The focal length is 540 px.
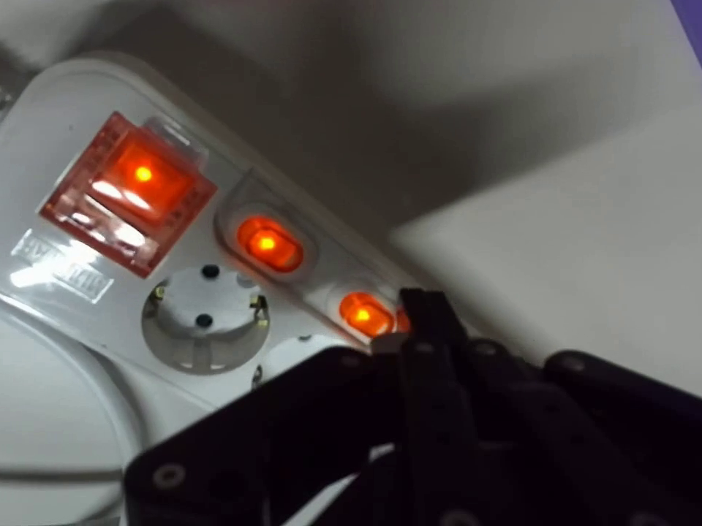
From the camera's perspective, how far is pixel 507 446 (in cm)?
10.0

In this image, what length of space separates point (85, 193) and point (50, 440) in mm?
124

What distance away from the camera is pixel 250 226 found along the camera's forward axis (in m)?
0.155

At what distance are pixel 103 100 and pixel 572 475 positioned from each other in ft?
0.424

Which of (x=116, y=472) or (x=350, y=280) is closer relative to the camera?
(x=350, y=280)

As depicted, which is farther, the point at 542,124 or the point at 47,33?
the point at 542,124

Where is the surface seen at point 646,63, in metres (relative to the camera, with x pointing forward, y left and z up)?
(0.207, -0.111, 0.075)

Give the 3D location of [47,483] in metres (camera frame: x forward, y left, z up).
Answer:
(0.217, 0.125, -0.091)

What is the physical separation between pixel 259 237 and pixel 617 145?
0.151 meters

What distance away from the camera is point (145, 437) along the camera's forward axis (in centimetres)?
21.8

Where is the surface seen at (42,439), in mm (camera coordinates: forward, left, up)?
(208, 123, -70)

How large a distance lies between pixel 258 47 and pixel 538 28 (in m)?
0.098

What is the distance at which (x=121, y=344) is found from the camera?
0.524ft

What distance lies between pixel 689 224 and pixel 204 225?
21.2 centimetres

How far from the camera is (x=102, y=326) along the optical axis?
15.6 cm

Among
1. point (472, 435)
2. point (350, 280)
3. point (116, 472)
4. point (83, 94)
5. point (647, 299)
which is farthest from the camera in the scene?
point (647, 299)

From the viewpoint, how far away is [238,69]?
0.568ft

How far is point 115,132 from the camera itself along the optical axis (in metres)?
0.135

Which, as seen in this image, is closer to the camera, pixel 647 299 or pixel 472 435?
pixel 472 435

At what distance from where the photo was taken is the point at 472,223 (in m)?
0.216

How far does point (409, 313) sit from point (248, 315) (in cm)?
6.0

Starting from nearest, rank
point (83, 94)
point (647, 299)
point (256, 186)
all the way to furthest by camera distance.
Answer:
1. point (83, 94)
2. point (256, 186)
3. point (647, 299)

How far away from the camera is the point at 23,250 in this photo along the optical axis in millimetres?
141
